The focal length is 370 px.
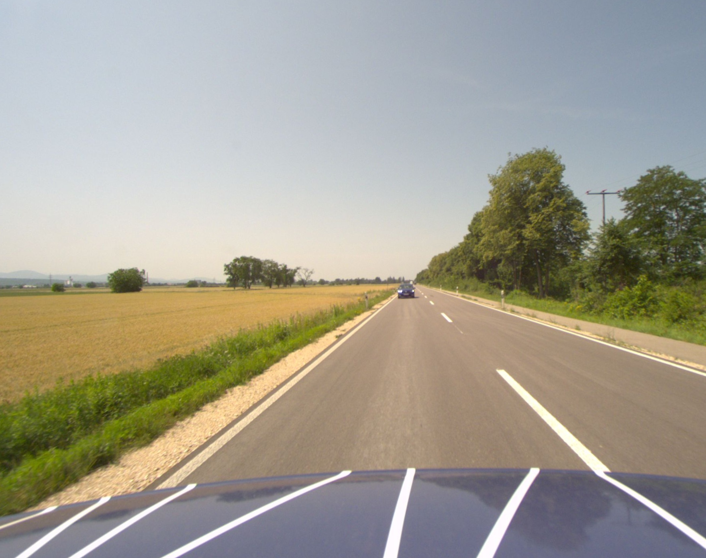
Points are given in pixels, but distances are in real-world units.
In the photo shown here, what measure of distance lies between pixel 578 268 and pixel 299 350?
2949cm

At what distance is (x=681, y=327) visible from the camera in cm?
1139

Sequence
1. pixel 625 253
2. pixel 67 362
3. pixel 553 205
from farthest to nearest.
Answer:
pixel 553 205
pixel 625 253
pixel 67 362

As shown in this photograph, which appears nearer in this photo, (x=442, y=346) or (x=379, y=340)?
(x=442, y=346)

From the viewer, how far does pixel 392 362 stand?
25.2ft

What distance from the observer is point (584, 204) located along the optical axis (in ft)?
115

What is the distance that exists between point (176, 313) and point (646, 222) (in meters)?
50.0

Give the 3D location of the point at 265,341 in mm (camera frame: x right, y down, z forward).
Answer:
(-2418, 1840, 11235)

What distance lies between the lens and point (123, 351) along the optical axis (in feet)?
47.7

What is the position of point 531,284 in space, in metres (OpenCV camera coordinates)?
(26.22, 0.79, 49.51)

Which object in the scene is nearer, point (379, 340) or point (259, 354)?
point (259, 354)

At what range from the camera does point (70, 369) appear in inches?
460

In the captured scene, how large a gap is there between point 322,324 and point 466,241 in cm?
4942

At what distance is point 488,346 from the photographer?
8.86 meters

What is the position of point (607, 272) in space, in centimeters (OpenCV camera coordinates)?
(1738, -46, 2234)

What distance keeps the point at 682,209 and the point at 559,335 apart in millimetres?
42632

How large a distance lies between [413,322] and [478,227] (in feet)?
139

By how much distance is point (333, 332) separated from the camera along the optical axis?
44.8 feet

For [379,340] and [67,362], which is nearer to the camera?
[379,340]

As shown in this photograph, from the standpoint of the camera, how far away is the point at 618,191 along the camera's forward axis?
127 ft

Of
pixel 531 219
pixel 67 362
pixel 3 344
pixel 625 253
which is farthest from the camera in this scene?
pixel 531 219

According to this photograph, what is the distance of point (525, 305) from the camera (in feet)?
83.6

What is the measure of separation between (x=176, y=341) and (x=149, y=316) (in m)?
15.5
